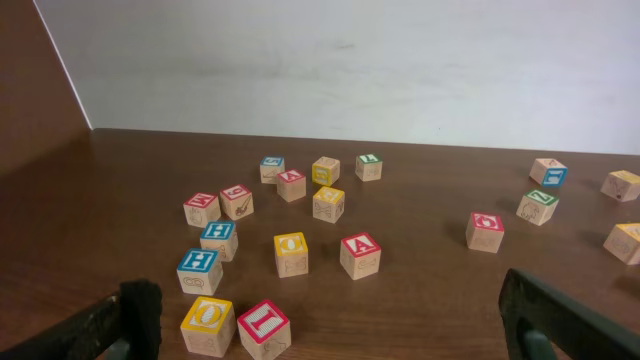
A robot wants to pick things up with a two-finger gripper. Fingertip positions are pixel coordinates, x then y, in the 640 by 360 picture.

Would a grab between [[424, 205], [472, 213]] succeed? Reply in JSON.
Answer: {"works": false, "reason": "misses"}

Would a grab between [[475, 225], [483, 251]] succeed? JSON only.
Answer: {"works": true}

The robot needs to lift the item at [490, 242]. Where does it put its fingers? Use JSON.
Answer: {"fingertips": [[456, 234], [507, 242]]}

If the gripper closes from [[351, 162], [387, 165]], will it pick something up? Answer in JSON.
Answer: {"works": false, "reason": "misses"}

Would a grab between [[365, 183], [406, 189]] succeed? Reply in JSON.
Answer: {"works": false, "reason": "misses"}

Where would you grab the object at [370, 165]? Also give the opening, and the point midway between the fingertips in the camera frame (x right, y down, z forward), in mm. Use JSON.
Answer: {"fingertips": [[349, 171], [387, 174]], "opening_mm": 59, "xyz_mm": [74, -12, 502]}

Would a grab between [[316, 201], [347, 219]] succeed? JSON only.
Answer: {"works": true}

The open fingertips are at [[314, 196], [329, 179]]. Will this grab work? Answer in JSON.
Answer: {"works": false, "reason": "misses"}

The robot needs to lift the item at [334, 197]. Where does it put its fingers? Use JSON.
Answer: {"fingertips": [[310, 205], [348, 217]]}

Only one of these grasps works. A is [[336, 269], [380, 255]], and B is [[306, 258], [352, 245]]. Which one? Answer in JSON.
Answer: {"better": "A", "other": "slips"}

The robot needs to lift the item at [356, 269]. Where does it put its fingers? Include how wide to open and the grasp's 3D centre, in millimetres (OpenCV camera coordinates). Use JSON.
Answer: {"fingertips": [[337, 248], [359, 284]], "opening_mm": 54, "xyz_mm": [28, 86, 330]}

